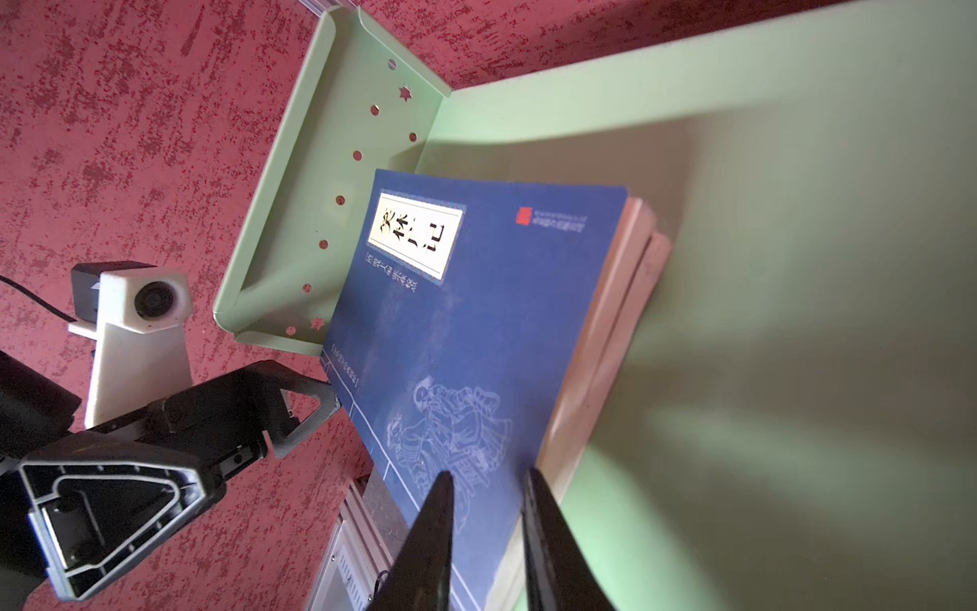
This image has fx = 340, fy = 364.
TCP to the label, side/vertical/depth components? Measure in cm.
left by 3.6 cm, up by 4.0 cm and forward by 11.1 cm

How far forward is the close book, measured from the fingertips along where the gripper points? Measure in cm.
4.7 cm

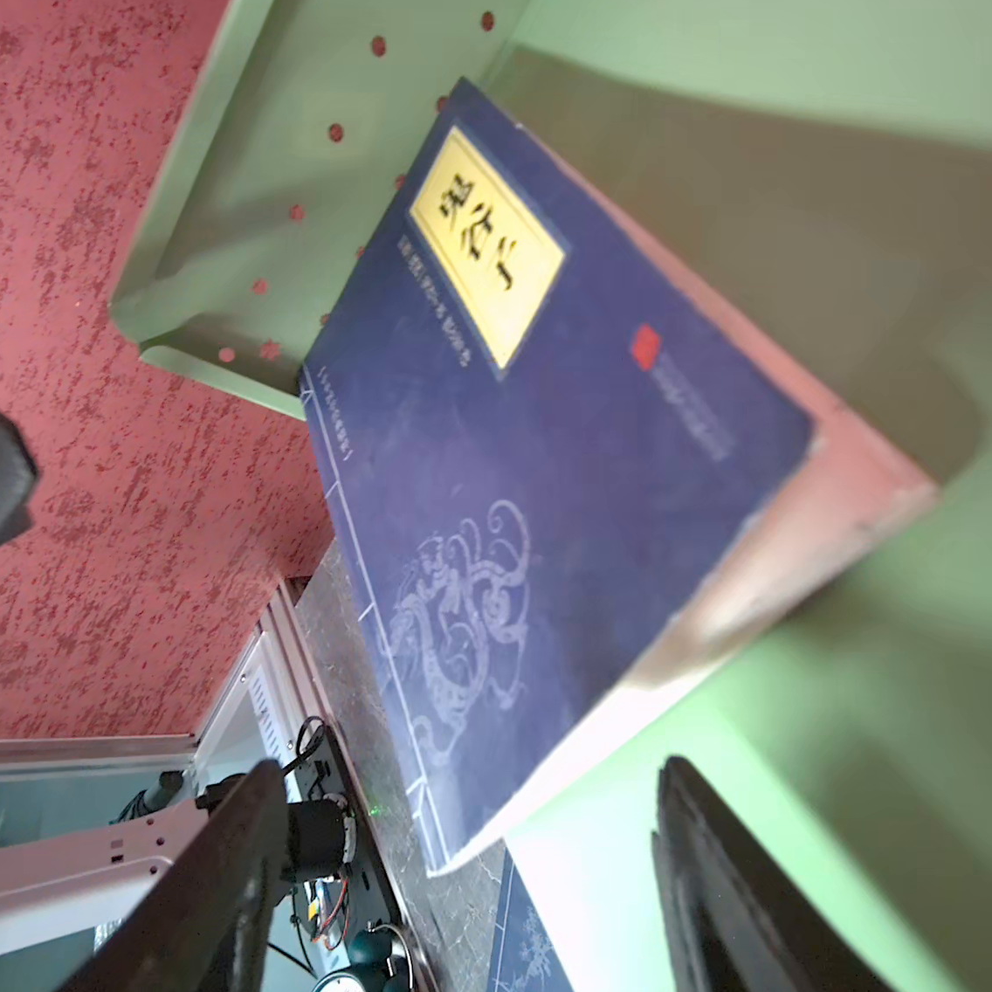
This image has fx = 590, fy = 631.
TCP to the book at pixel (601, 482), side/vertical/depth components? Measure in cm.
right by 2.7 cm, up by 3.3 cm and forward by 4.2 cm

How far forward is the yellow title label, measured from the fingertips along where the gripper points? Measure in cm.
11.0 cm

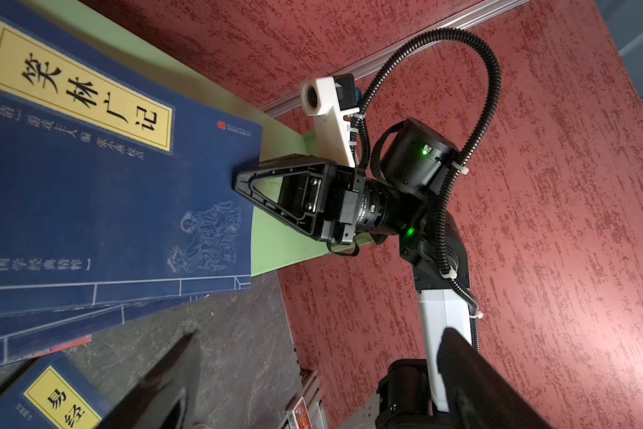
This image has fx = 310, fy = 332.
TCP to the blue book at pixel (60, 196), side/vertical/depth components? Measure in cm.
left by 12.1 cm, up by 1.3 cm and forward by 6.1 cm

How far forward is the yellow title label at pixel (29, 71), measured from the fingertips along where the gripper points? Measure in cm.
8.5 cm

